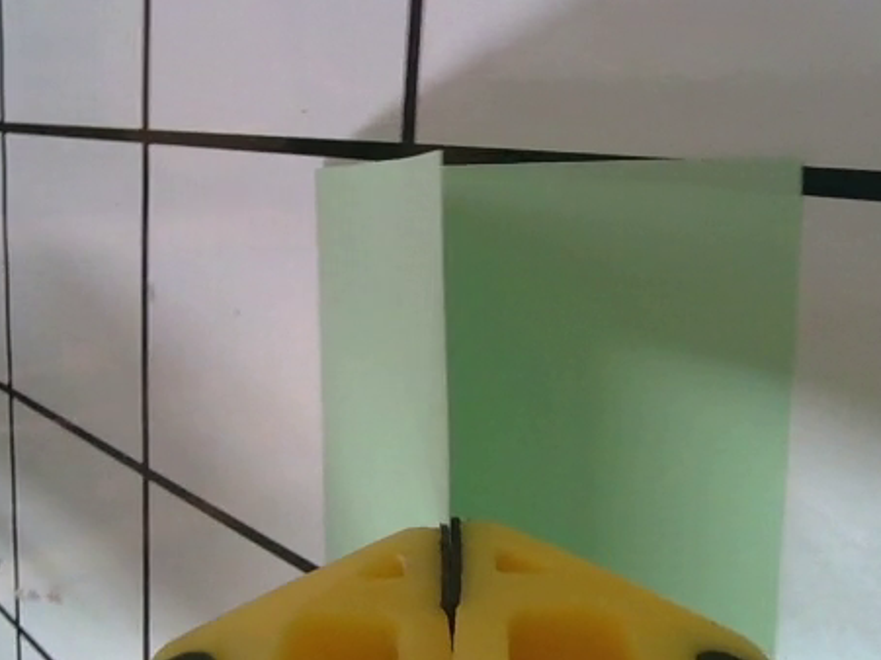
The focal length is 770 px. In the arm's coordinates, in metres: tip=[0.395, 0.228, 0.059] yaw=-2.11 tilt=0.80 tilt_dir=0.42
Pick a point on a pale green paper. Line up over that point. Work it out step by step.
Pale green paper: at (381, 233)
Spot straight below the gripper: (624, 483)
Offset right in the picture ≈ -0.052 m
Offset up in the picture ≈ 0.042 m
Picture right, in the arm's axes = (cos(yaw), sin(yaw)) = (cos(-2.11), sin(-2.11)) = (-0.513, -0.858)
Picture up, in the arm's axes = (-sin(yaw), cos(yaw)) = (0.858, -0.513)
Move = offset right × picture right + offset up × picture up = -0.052 × (-0.513, -0.858) + 0.042 × (0.858, -0.513) = (0.063, 0.023) m
Goal = tip + move = (0.395, 0.228) + (0.063, 0.023) = (0.458, 0.251) m
Distance to move = √(0.063² + 0.023²) = 0.067 m
Lined up to begin with (within 0.02 m)? 0.067 ≥ 0.02, so no
